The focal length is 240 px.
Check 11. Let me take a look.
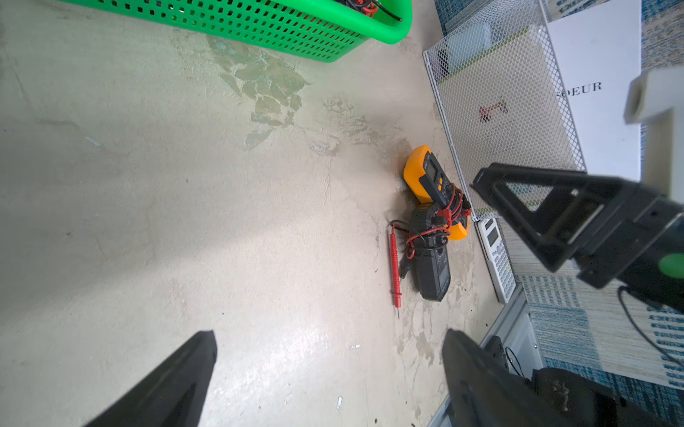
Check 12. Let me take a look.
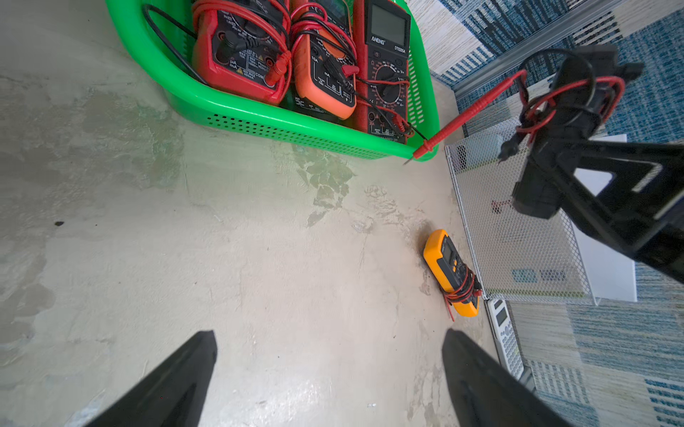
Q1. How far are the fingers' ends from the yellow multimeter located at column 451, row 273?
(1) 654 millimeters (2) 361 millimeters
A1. 2

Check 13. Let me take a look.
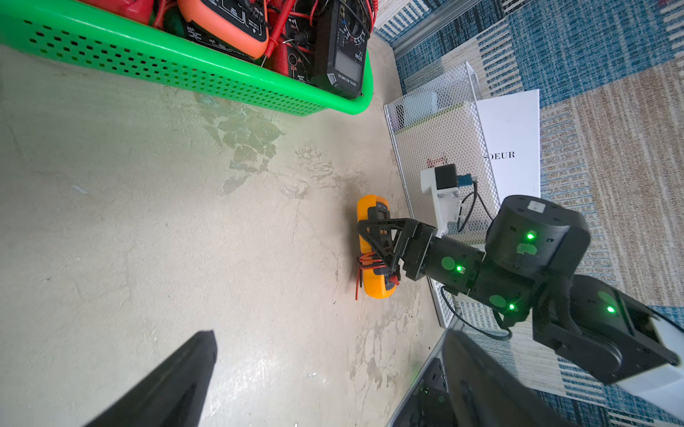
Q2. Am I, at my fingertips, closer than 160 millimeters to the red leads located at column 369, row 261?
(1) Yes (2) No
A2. 2

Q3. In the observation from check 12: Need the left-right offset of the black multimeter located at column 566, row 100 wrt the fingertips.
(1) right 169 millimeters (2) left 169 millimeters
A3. 1

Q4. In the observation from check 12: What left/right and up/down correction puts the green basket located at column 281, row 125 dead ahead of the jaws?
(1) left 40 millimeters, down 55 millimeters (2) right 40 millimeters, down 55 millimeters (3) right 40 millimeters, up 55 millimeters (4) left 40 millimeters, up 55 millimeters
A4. 4

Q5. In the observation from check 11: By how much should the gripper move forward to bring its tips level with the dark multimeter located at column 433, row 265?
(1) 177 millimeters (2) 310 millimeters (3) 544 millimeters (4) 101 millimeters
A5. 1

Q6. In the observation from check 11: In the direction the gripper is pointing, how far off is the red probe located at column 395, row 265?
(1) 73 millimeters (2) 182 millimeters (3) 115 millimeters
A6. 2

